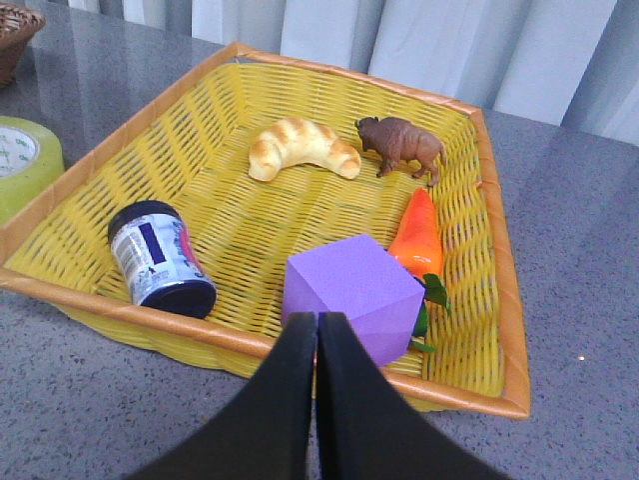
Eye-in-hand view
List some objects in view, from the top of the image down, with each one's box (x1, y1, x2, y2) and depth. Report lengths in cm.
1. yellow tray: [0, 43, 530, 418]; 43.1 cm
2. green tape roll: [0, 116, 64, 225]; 39.0 cm
3. brown bison figurine: [355, 117, 446, 186]; 46.7 cm
4. croissant: [249, 117, 361, 181]; 45.8 cm
5. orange carrot: [387, 188, 443, 279]; 35.4 cm
6. purple cube: [283, 234, 424, 366]; 29.0 cm

